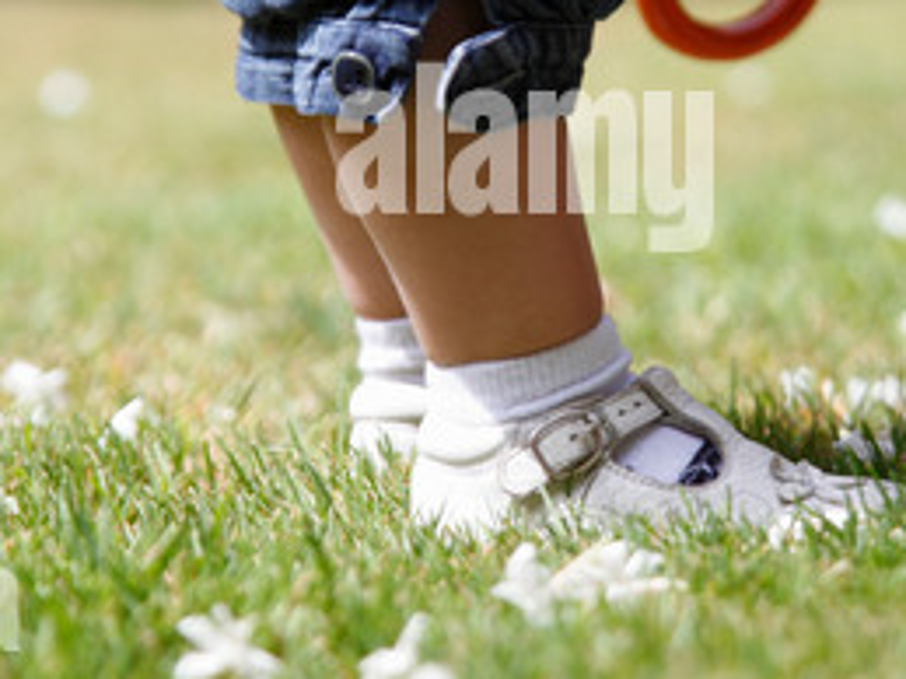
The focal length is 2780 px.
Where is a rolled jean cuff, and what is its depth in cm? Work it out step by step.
Position in the image: (393, 61)
Edge pixels: (239, 64), (582, 71)
Apparent span = √((582 - 239)² + (71 - 64)²) = 343 px
Actual span ≈ 9.7 cm
Distance = focal length × actual span / apparent span = 2780 × 9.7 / 343 = 78.6 cm
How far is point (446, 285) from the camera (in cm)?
82.1
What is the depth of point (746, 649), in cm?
71.0
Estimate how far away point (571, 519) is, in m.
0.830
